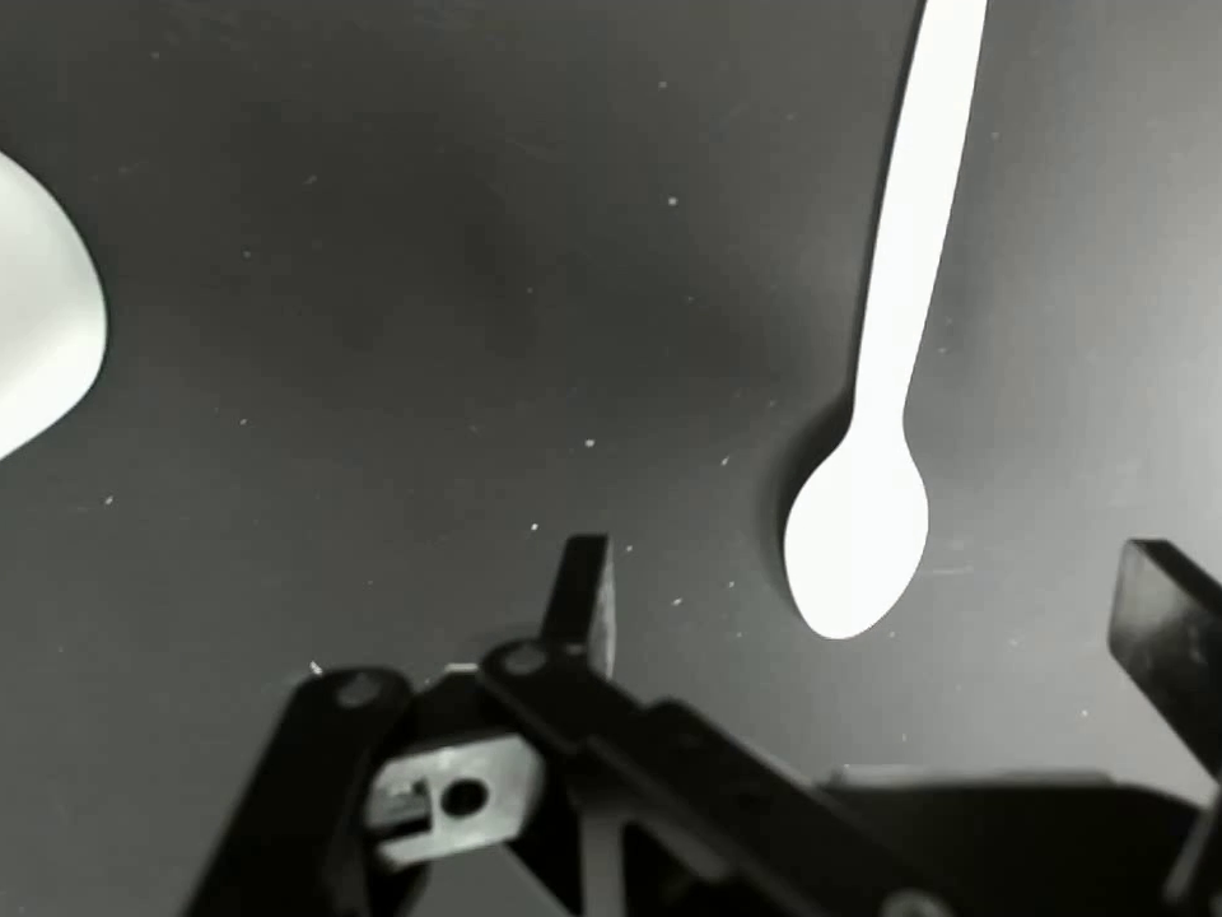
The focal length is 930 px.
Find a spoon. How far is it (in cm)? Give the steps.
Pixel: (856, 526)
Opposite edges: (828, 637), (971, 99)
Size in pixels = √((971 − 828)² + (637 − 99)²) = 557 px
Actual size ≈ 12.3 cm
Depth = focal length × actual size / size in pixels = 930 × 12.3 / 557 = 20.5 cm
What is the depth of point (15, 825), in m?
0.261
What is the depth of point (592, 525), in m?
0.218
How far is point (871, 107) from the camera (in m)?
0.181
